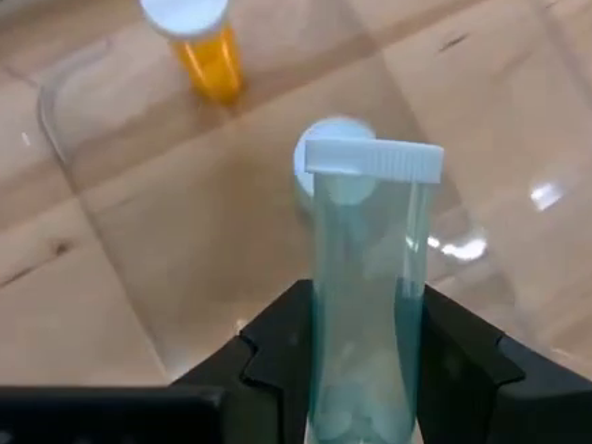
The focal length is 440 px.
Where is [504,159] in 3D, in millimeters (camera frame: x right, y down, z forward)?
(97, -29, 199)

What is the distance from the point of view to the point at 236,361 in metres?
0.065

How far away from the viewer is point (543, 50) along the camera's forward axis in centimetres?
20.4

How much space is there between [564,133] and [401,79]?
0.269 ft

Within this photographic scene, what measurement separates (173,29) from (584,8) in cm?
19.9

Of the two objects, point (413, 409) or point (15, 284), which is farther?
point (15, 284)

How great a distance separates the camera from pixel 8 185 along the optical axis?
196mm

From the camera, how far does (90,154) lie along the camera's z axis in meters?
0.198

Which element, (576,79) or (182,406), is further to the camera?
(576,79)

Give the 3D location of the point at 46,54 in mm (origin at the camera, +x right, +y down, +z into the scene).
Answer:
(-110, -74, 201)

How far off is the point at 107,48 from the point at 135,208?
7.4 cm

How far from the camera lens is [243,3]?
0.666 ft

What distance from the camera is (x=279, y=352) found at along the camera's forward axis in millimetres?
68

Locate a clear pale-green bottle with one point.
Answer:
[363,249]

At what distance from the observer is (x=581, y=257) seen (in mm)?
195

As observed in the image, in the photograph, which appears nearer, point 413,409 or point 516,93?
point 413,409

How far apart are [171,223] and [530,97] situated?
6.92 inches

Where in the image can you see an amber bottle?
[208,48]

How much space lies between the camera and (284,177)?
0.648 feet
